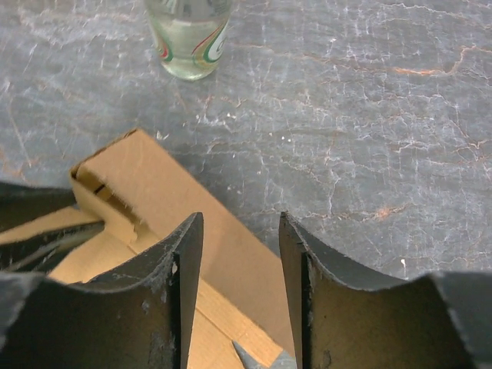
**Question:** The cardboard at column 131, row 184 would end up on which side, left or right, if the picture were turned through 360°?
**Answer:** left

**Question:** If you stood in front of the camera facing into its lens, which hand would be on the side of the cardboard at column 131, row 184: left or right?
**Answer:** right

